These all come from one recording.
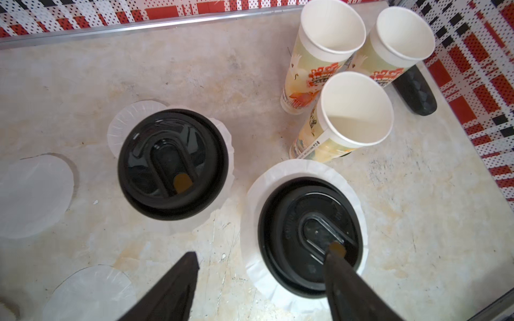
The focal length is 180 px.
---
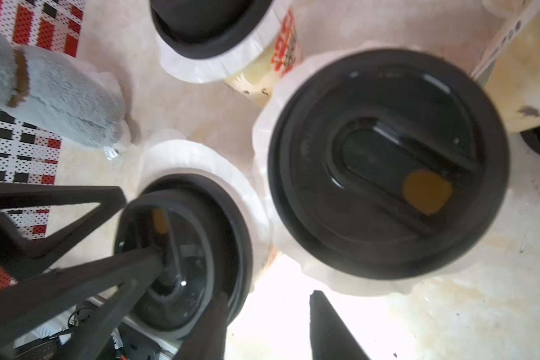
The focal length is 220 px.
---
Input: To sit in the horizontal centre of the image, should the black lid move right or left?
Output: left
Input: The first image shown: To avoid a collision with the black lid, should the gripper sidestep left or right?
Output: right
